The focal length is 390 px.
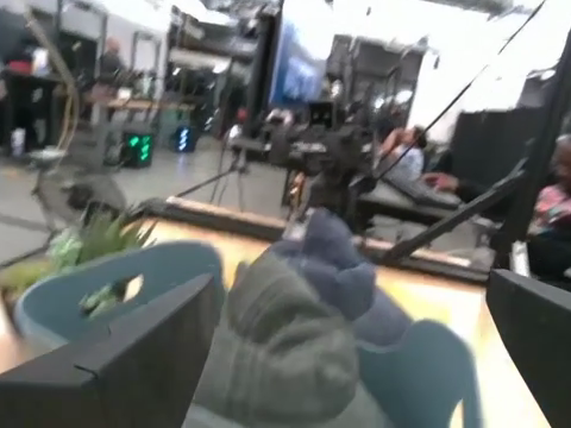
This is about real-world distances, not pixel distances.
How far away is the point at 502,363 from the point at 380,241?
0.434m

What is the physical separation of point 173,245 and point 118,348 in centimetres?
33.2

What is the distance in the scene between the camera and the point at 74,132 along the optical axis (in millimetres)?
4878

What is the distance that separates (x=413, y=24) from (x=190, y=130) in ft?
11.275

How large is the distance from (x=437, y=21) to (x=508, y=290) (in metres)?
5.267

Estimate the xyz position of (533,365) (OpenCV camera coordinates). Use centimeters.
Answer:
(5.7, 3.5, 8.3)

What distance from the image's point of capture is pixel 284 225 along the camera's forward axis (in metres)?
0.877

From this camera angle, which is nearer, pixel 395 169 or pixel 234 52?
pixel 395 169

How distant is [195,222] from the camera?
794mm

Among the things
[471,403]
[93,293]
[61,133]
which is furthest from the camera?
[61,133]

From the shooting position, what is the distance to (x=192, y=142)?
602.3 cm

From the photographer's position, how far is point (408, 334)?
0.309 meters

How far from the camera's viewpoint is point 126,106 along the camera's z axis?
211.83 inches

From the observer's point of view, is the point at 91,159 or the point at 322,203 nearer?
the point at 322,203

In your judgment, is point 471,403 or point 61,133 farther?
point 61,133

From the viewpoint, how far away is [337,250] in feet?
1.413

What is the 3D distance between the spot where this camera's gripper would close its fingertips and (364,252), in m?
0.692

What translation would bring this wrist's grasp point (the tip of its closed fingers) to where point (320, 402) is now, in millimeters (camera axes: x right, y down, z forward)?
(2, 88, 110)

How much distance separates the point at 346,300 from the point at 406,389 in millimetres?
107

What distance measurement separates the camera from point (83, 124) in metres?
5.044

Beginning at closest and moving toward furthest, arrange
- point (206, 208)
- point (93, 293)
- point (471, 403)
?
1. point (471, 403)
2. point (93, 293)
3. point (206, 208)

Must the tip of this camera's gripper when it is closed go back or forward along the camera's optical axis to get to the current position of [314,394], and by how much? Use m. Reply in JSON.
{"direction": "forward", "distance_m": 0.109}

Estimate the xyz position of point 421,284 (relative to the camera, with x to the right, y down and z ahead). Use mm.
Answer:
(258, 134, 711)

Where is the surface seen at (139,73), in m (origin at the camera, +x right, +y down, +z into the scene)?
(-1.964, -1.907, 5.363)

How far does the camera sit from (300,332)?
0.271 meters

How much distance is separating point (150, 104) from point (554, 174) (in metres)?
5.214

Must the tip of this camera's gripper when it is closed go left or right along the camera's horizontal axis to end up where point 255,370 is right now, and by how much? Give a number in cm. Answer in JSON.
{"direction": "left", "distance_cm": 3.5}
